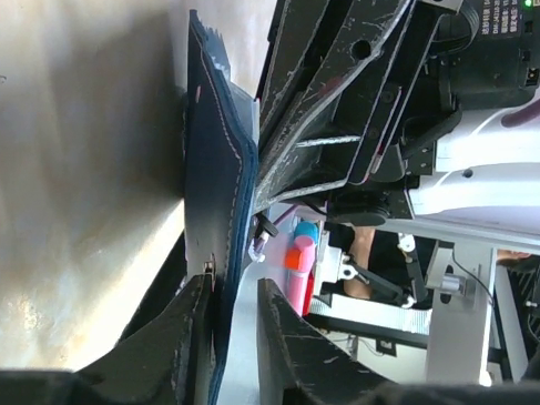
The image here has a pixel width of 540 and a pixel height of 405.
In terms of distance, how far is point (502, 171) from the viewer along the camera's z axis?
38.7 cm

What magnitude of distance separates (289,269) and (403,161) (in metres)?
0.53

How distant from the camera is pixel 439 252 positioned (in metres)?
1.03

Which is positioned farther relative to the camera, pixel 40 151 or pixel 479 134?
pixel 479 134

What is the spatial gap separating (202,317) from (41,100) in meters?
0.08

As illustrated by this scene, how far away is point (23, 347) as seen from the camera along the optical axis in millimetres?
146

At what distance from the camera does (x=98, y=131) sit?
0.17 meters

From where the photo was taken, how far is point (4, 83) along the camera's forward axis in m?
0.12

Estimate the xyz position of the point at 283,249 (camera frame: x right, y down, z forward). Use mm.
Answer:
(20, 77, 792)

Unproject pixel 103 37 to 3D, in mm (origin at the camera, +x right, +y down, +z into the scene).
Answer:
(-59, -59, 169)

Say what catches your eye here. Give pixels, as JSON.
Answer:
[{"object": "blue folding card holder", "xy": [218, 172]}]

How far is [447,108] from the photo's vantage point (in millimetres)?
309

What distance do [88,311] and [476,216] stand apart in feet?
2.54

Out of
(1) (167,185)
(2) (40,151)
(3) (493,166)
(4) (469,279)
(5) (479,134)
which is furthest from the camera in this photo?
(4) (469,279)

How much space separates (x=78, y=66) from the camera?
0.512ft

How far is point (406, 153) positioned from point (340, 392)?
0.972 feet

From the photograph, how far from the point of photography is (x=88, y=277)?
182 mm

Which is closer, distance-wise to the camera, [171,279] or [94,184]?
[94,184]
